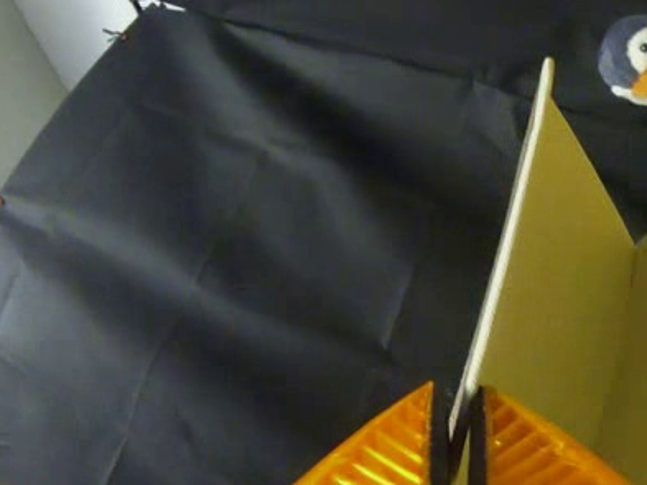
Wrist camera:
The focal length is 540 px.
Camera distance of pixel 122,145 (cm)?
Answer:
115.9 centimetres
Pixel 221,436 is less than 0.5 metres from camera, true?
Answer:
Nope
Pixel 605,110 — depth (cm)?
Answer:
86.9 centimetres
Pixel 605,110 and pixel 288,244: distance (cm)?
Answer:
66.0 centimetres
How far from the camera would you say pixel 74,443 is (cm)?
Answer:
93.7 centimetres
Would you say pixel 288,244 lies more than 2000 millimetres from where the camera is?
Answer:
Nope
